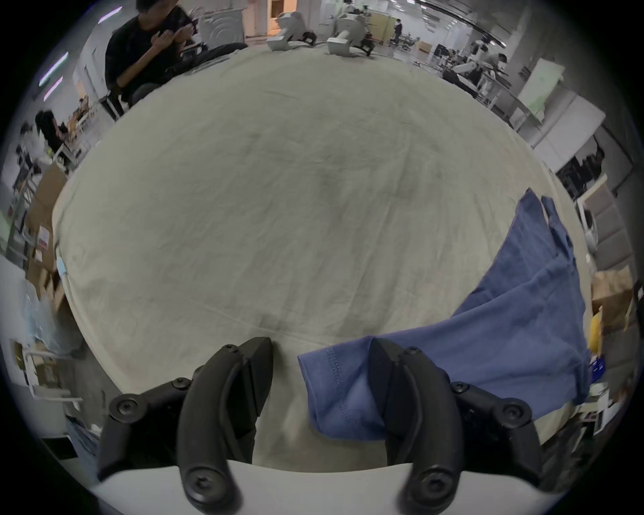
<question>Going by depth from the camera, is point (x=229, y=254) the nearer one relative to point (x=474, y=153)? Reply YES or NO.</question>
<answer>YES</answer>
<question>Going by depth from the camera, is point (x=440, y=357) the nearer one relative to point (x=464, y=209)? Reply YES or NO.</question>
<answer>YES</answer>
<question>How far is point (x=359, y=384) from where the picture was taken (inches)?</question>
<answer>~4.4 inches</answer>
<question>Between point (x=479, y=272) and point (x=427, y=245), what's the distance (inches)?</question>
<answer>~2.5 inches</answer>
<question>how far point (x=440, y=357) from point (x=464, y=209)
(in inches)</question>
<answer>~5.6 inches</answer>
<question>Calculate the distance from point (x=229, y=254) to point (x=359, y=384). (in inches)</question>
<answer>~4.9 inches</answer>
